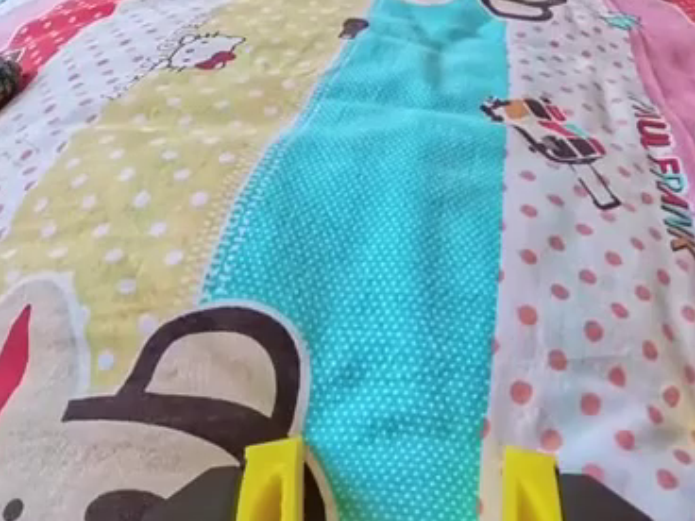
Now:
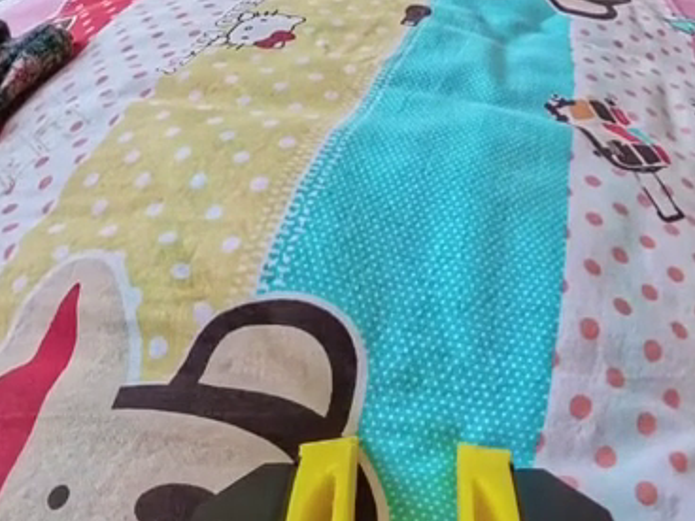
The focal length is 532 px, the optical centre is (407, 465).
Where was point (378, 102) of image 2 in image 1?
[316, 114]
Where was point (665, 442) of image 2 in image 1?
[611, 421]
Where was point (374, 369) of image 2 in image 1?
[317, 368]
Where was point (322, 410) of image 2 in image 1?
[267, 411]
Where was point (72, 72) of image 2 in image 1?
[21, 103]
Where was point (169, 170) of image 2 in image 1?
[113, 192]
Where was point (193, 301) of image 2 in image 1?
[139, 314]
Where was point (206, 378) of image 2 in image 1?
[153, 386]
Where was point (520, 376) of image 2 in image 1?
[461, 363]
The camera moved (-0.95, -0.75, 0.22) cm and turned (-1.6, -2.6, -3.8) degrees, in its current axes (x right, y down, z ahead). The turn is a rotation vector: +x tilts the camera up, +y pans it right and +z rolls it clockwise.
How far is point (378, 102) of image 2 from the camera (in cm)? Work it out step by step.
Match in image 1: (316, 114)
Lens distortion: too large to triangulate
Depth by eye: about 23.2 cm
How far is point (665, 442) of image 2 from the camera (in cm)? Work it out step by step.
Match in image 1: (611, 421)
Lens distortion: too large to triangulate
Depth by eye: about 17.3 cm
